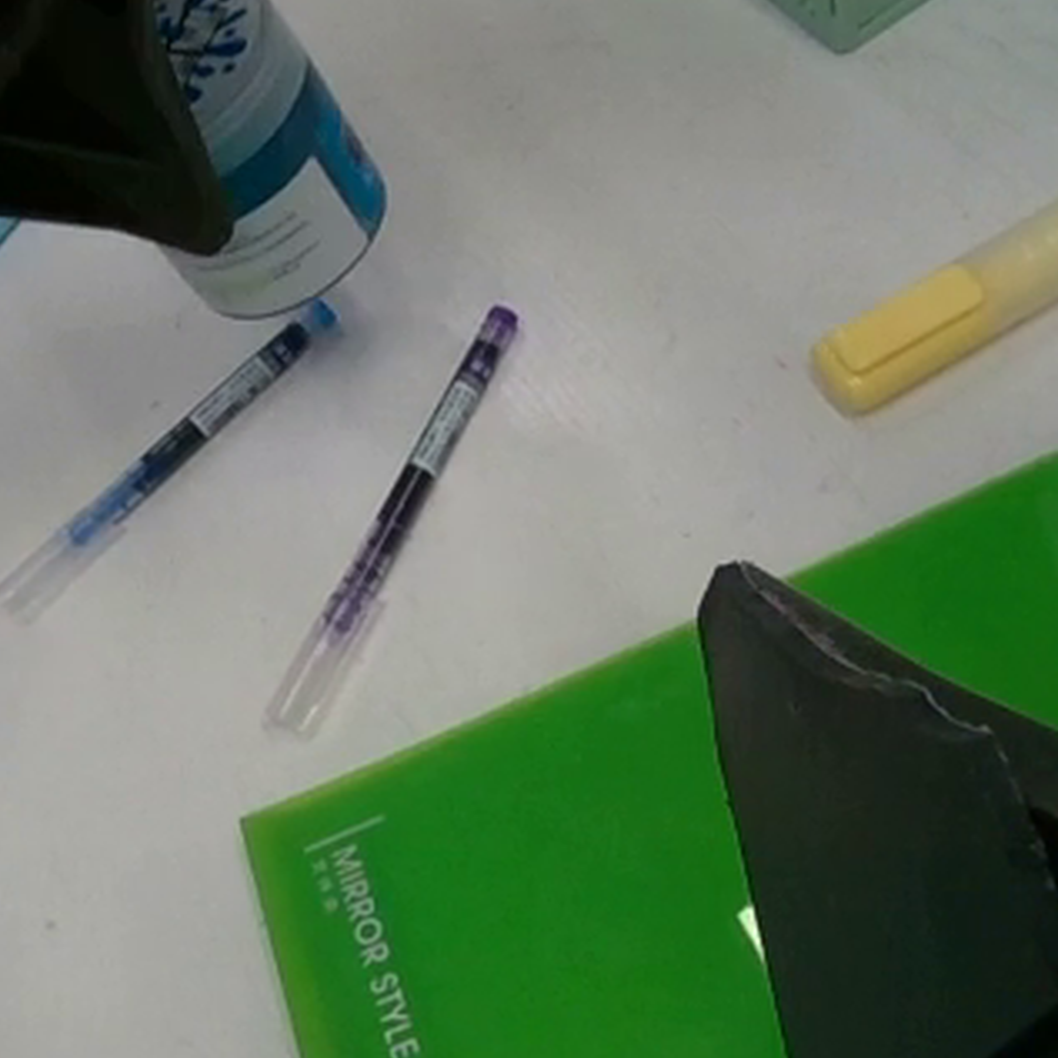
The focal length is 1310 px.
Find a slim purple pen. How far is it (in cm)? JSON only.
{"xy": [408, 482], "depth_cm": 38.3}
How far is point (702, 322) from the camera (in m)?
0.382
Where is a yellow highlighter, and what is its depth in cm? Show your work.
Location: (1029, 265)
Opposite edges: (1005, 236), (1047, 308)
Size in pixels = √((1047 - 1005)² + (308 - 236)²) = 83 px
Real size ≈ 2.2 cm
Depth = focal length · real size / size in pixels = 1310 · 2.2 / 83 = 34.7 cm
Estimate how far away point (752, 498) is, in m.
0.351
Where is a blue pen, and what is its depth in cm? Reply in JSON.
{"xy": [178, 448], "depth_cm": 42.2}
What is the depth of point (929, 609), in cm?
31.9
